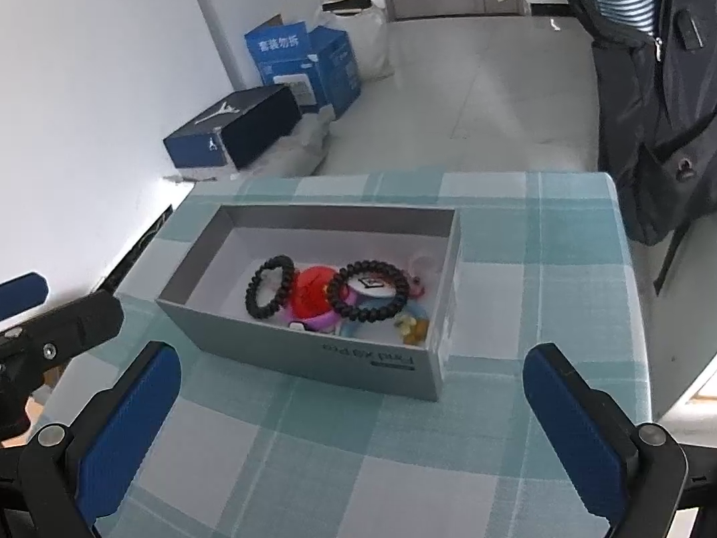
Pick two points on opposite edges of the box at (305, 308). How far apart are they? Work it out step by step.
True span ~ 11.2 cm
Edge pixels: (300, 375), (314, 205)
Span in pixels = sqrt((314 - 300)**2 + (375 - 205)**2) = 171 px
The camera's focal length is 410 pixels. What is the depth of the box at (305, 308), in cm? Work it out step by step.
Distance = focal length * true span / span in pixels = 410 * 11.2 / 171 = 26.9 cm
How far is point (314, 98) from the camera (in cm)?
140.7
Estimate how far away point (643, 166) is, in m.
0.361
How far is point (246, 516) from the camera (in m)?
0.186
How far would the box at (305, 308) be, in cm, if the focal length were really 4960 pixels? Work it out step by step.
Distance = focal length * true span / span in pixels = 4960 * 11.2 / 171 = 324.9 cm
